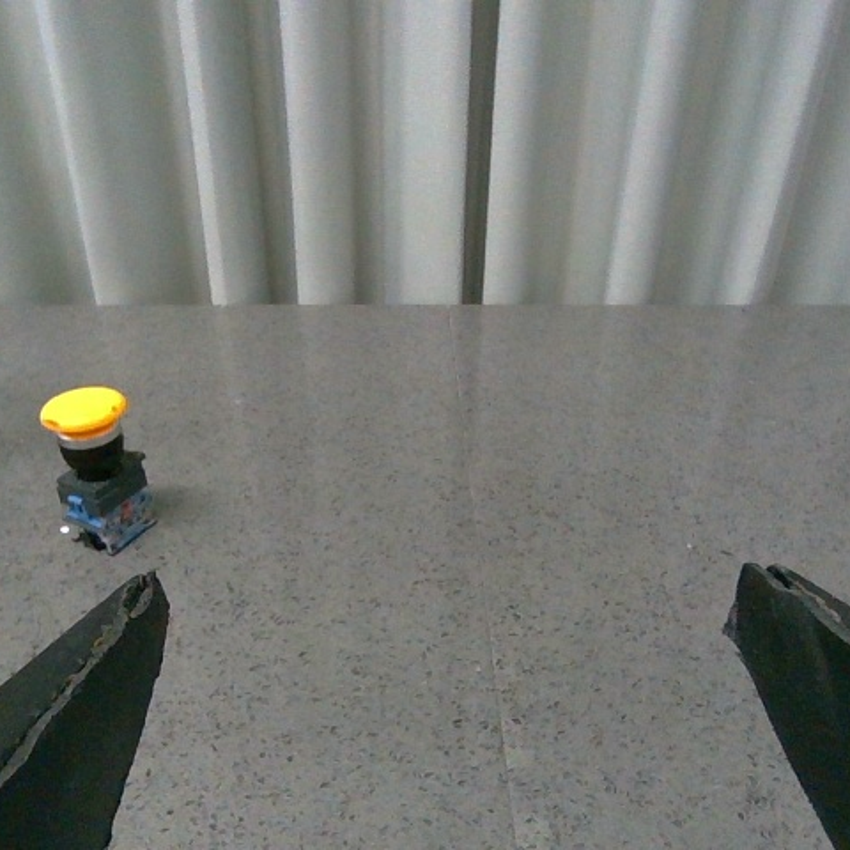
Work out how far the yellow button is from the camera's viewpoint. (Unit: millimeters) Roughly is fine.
320 mm
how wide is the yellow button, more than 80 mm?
no
